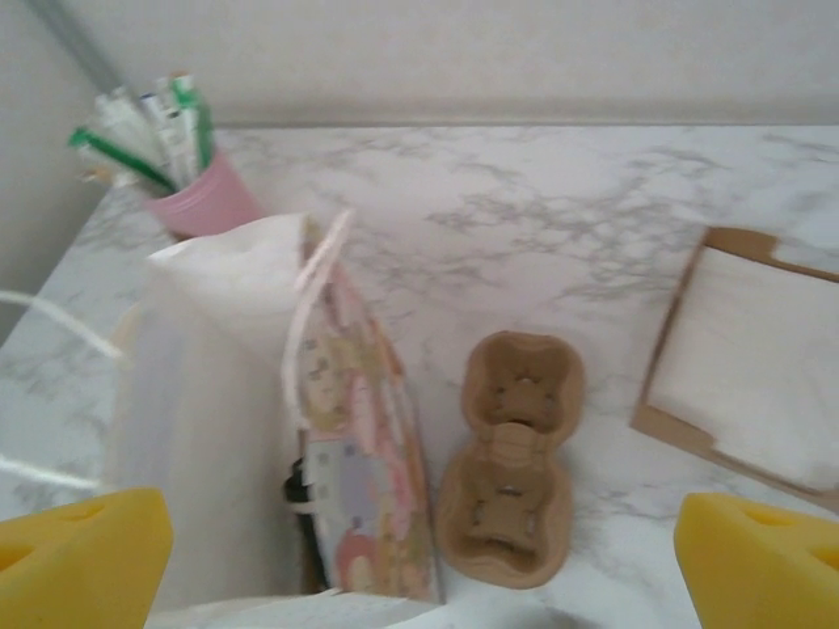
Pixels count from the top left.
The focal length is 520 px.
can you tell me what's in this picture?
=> a marble-patterned tabletop with an open paper bag with cartoon art on its side, a pink cup of pens, a brown cardboard drink carrier and a brown board or folder with white paper, with yellow gripper fingers at the bottom corners.
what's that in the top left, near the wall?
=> it's a pink cup filled with pens or similar sticks.
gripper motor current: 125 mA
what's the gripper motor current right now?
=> 125 mA
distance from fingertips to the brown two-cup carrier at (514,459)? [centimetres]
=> Estimated at 35.3 cm.
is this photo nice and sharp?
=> no, it's a bit blurry and soft all over.
